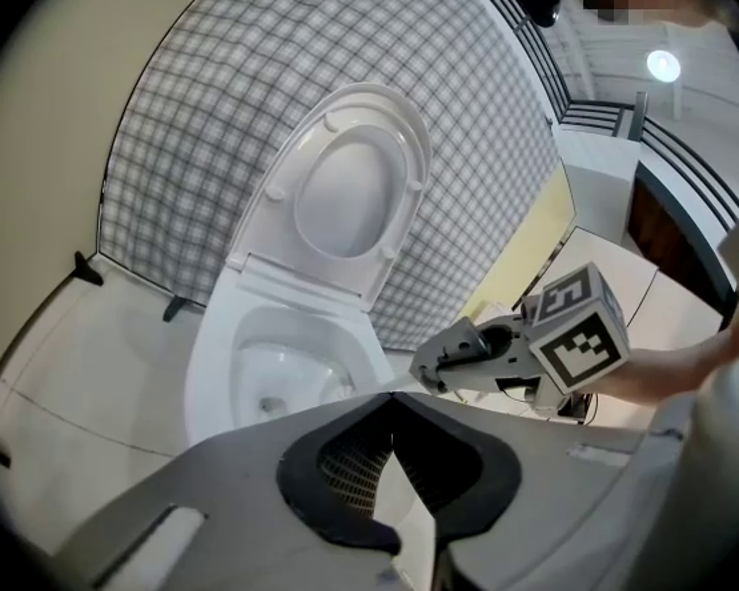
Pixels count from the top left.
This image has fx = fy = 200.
Can you tell how far pixel [561, 337] is from the camera? A rough figure will do. Write numbers in words. -> Eleven centimetres.
Work out how far pixel [394, 322] is from pixel [213, 337]. A rough figure will do. Write numbers in words. -> Ninety-three centimetres.
Looking at this photo, is pixel [527, 237] farther from the camera than pixel [213, 337]? -> Yes.
Find which of pixel [446, 289] and pixel [322, 232] lies farther from the camera. -> Pixel [446, 289].
Give me the range from the camera to pixel [394, 322]. A rough figure will do. Write numbers in words. -> One hundred ten centimetres.
I'd like the distance from the camera to pixel [245, 172]. A rough figure will do. Write numbers in words. -> Fifty-two centimetres.
